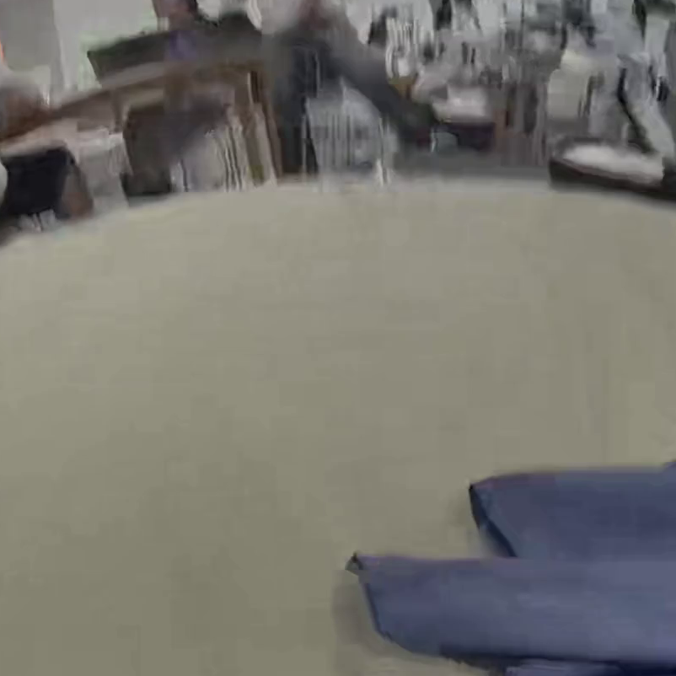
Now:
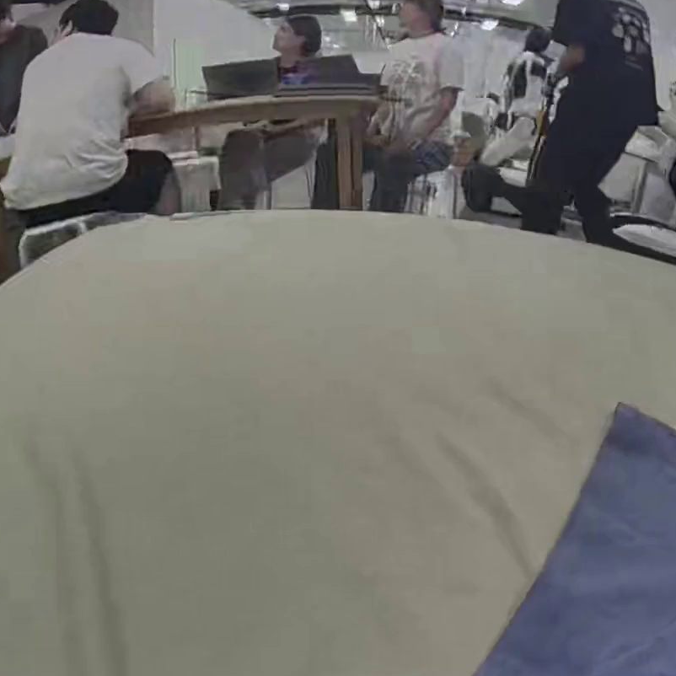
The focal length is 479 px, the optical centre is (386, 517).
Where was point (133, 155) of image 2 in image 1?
[15, 165]
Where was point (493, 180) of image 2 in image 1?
[427, 116]
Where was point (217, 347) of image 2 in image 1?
[24, 463]
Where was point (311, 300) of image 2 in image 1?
[144, 352]
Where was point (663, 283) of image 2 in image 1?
[620, 228]
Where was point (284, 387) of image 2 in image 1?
[82, 532]
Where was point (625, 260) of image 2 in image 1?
[572, 200]
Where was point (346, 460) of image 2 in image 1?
[141, 673]
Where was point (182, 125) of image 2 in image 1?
[75, 113]
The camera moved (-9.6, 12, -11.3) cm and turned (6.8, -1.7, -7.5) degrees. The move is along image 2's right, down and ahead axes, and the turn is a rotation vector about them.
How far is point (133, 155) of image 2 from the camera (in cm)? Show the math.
Same point in image 1: (15, 165)
Lens distortion: too large to triangulate
Depth ~ 120.1 cm
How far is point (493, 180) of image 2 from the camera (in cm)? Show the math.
Same point in image 1: (427, 116)
Lens distortion: too large to triangulate
Depth ~ 281.1 cm
